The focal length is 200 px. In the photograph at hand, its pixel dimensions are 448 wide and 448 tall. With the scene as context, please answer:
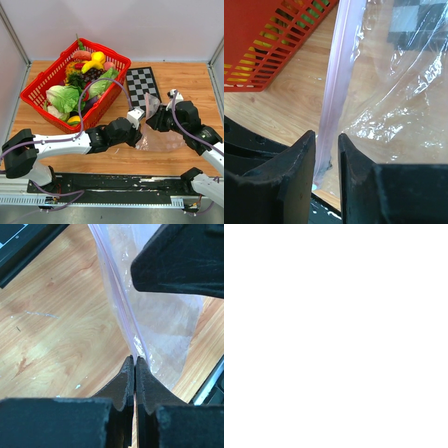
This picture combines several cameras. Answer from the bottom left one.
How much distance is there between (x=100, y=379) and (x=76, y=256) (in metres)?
0.179

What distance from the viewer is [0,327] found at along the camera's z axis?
0.264 meters

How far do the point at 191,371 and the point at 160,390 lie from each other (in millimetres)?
245

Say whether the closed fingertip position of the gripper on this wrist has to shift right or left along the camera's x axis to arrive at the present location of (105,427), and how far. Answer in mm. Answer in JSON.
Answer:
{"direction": "left", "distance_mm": 19}

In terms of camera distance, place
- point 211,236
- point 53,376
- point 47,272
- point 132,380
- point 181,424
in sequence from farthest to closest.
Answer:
point 47,272 > point 53,376 > point 132,380 > point 211,236 > point 181,424

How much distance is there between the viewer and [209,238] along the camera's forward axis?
62mm

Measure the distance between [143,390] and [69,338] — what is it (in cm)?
20.6

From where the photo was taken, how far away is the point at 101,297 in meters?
0.295

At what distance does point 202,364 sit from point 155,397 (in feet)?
0.877

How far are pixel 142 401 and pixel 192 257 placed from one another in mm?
54

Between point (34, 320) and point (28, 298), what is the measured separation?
3.0 centimetres

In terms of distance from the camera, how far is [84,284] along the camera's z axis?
29.4cm

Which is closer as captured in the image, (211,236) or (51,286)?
(211,236)

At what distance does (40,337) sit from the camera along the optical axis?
270 millimetres

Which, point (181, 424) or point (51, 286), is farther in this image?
point (51, 286)

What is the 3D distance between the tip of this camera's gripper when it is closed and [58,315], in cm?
16.4

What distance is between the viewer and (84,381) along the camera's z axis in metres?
0.271

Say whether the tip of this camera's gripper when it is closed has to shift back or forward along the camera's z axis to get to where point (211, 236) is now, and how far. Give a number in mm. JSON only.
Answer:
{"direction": "back", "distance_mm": 87}

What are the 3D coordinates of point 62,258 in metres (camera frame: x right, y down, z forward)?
(-0.068, -0.109, 0.294)

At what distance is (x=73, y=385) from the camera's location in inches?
10.54

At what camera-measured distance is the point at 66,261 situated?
29.4 cm

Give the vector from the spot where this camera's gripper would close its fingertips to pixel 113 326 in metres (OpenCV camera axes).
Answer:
(-0.015, -0.032, 0.144)

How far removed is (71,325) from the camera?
28.0 centimetres

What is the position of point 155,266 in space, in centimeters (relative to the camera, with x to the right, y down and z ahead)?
(1.7, -2.6, 7.5)

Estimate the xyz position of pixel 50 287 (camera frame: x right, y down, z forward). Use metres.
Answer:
(-0.081, -0.065, 0.284)

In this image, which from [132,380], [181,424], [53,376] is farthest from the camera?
[53,376]

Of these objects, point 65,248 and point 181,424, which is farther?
point 65,248
